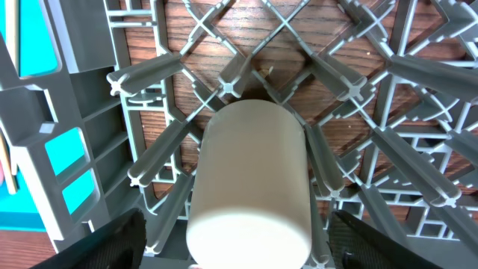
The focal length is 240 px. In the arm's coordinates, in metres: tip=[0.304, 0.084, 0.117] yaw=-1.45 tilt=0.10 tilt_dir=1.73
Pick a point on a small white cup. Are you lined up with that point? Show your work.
Small white cup: pixel (250, 186)
Going straight down, the gripper lands at: (237, 211)
Offset right in the image ≈ 0.005 m
Offset up in the image ≈ 0.005 m
Image right, in the arm's axes = (cos(yaw), sin(yaw)) = (cos(-1.45), sin(-1.45)) = (0.121, -0.993)
Image up, in the arm's axes = (-sin(yaw), cos(yaw)) = (0.993, 0.121)
Move = offset right × image right + offset up × image up = 0.005 × (0.121, -0.993) + 0.005 × (0.993, 0.121) = (0.006, -0.004) m
Target = tip + move = (0.304, 0.084) + (0.006, -0.004) = (0.310, 0.080) m
Distance to move = √(0.006² + (-0.004)²) = 0.007 m
Lined up (within 0.02 m)? 0.007 < 0.02, so yes
